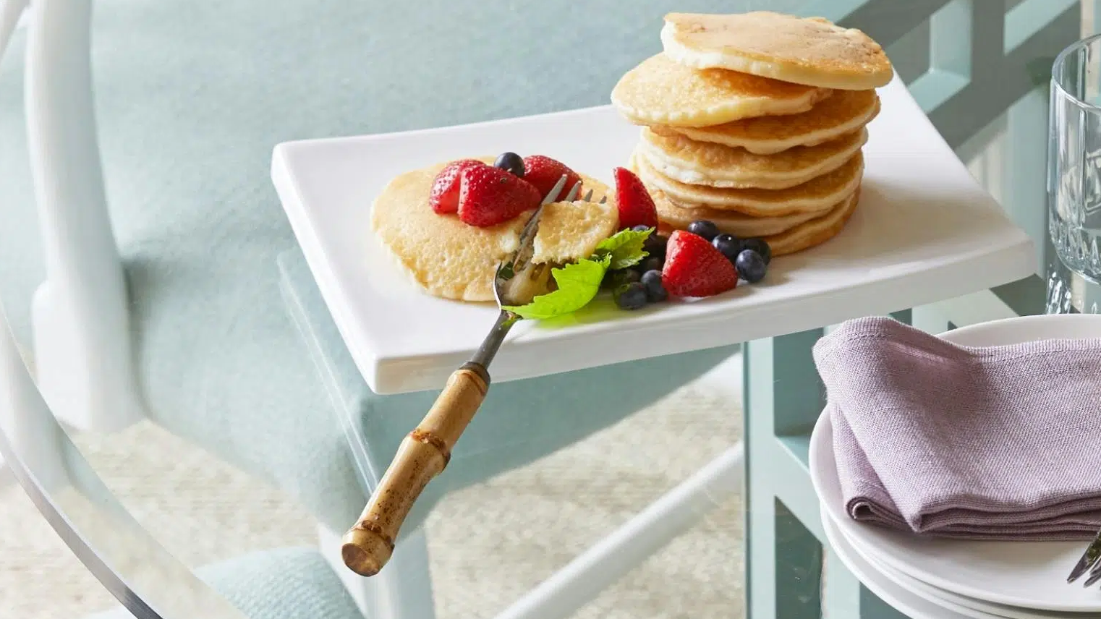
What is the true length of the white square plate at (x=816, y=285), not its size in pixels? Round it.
0.3 metres.
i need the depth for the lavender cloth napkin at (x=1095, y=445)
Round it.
1.4 metres.
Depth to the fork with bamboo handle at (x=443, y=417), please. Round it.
1.4 metres.
